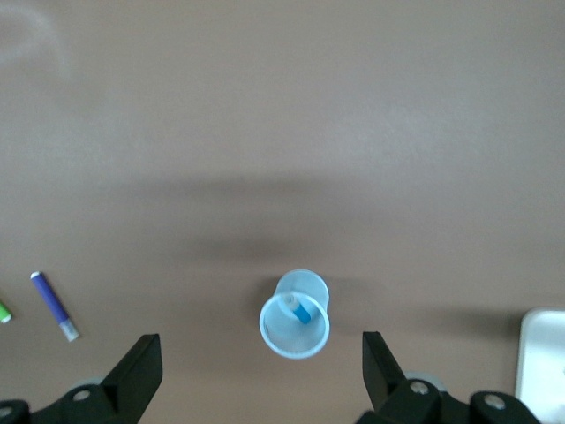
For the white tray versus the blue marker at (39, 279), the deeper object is the blue marker.
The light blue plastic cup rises 9 cm from the table.
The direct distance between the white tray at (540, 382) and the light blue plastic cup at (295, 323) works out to 35 cm.
